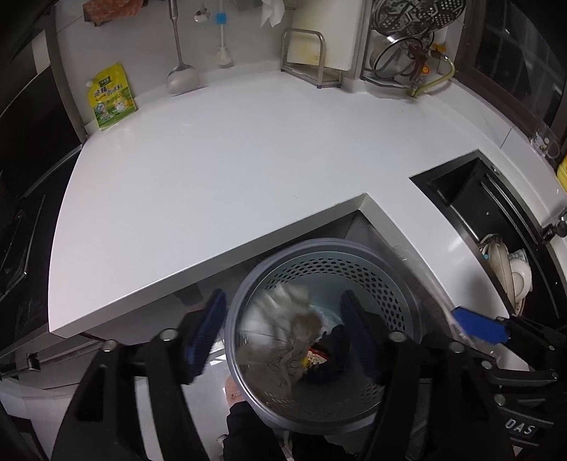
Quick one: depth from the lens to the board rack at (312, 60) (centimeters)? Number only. 44.5
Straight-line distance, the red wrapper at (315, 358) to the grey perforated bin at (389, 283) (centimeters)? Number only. 21.3
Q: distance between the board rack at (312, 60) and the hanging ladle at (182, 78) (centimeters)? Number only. 35.5
